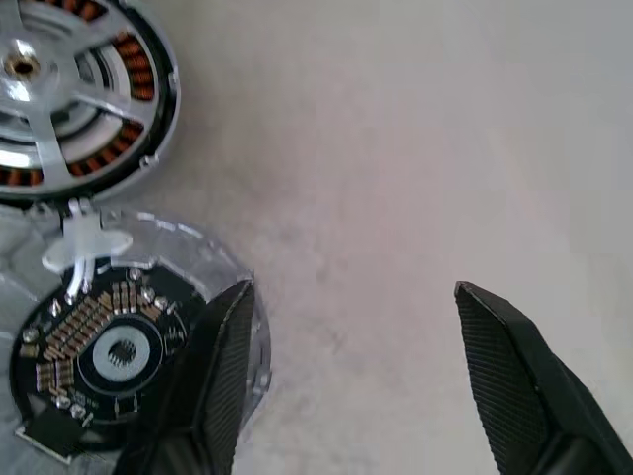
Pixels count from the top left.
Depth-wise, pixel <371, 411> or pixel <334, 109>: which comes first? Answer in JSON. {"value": "pixel <371, 411>"}
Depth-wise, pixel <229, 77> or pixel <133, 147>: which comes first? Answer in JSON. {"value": "pixel <133, 147>"}
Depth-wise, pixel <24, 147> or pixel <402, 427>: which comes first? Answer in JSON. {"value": "pixel <24, 147>"}
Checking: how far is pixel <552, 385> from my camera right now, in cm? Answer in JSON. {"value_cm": 6.7}
